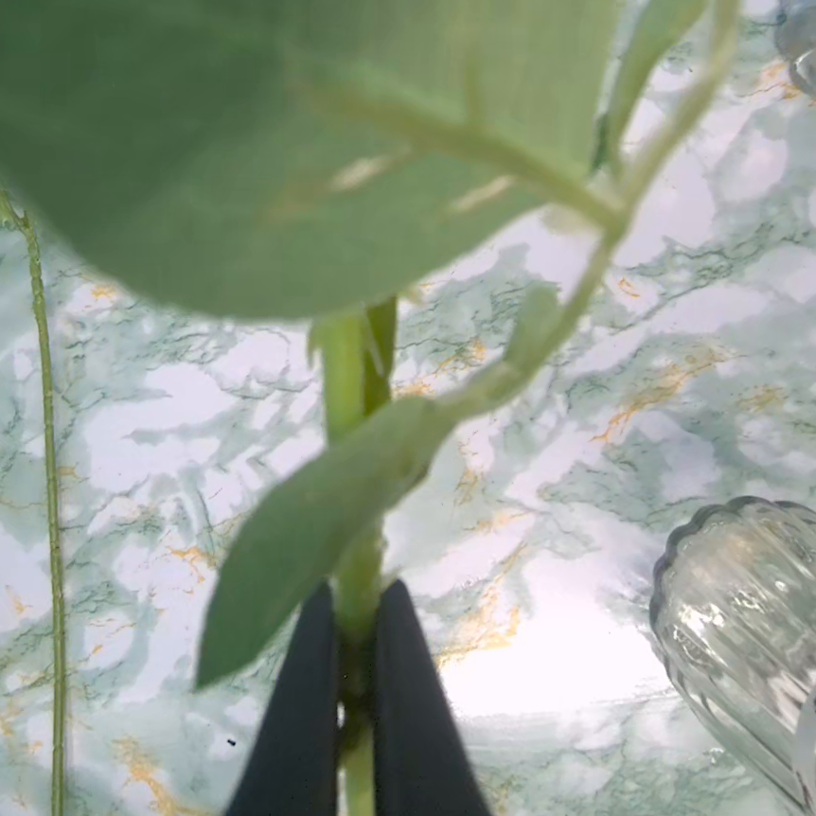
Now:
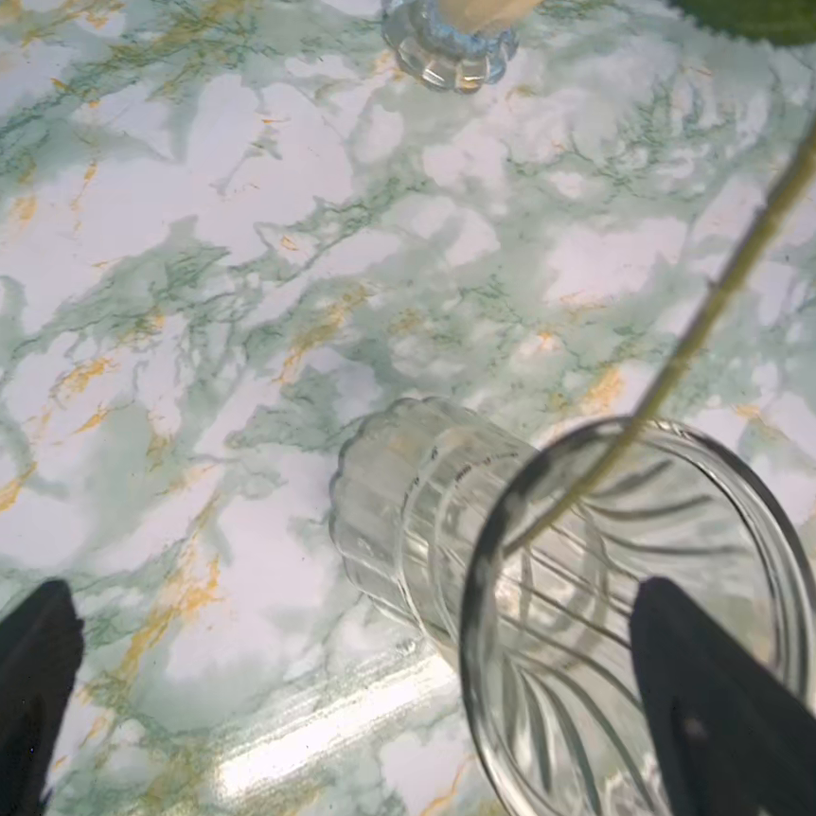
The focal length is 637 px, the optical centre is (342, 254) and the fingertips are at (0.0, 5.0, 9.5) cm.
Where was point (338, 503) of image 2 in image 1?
[666, 594]
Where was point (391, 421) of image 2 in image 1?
[744, 525]
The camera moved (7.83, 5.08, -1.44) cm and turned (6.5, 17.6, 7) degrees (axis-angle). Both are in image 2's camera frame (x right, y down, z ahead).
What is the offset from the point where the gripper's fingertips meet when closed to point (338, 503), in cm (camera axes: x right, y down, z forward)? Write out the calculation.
Same point in image 1: (666, 594)
Lens distortion: small
Without the rotation = (666, 594) rotated by (-6.5, -17.6, -7) degrees = (499, 619)
Parallax in x = 499 - 338 = 161 px
Pixels from centre = 499 - 342 = 157 px
Depth = (focal length * move right - pixels from centre * move ahead) / parallax = (637 * 7.83 - 157 * (-1.44)) / 161 = (4987.71 - (-226.08)) / 161 = 5213.79 / 161 = 32.4 cm
Right of the camera: about -0.2 cm
Down from the camera: about 11.9 cm
Offset = (right, down, depth) - fingertips = (-0.2, 11.9, 32.4) - (0.0, 5.0, 9.5) = (-0.2, 6.9, 22.9) cm
Would closing now pinch that exact spot? no
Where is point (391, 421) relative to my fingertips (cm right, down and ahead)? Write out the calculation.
Same point in image 1: (744, 525)
Lens distortion: small
Without the rotation = (744, 525) rotated by (-6.5, -17.6, -7) degrees = (551, 534)
Parallax in x = 551 - 391 = 160 px
Pixels from centre = 551 - 342 = 209 px
Depth = (focal length * move right - pixels from centre * move ahead) / parallax = (637 * 7.83 - 209 * (-1.44)) / 160 = (4987.71 - (-300.96)) / 160 = 5288.67 / 160 = 33.1 cm
Right of the camera: about 2.5 cm
Down from the camera: about 8.2 cm
Offset = (right, down, depth) - fingertips = (2.5, 8.2, 33.1) - (0.0, 5.0, 9.5) = (2.5, 3.2, 23.6) cm
Would closing now pinch that exact spot? no
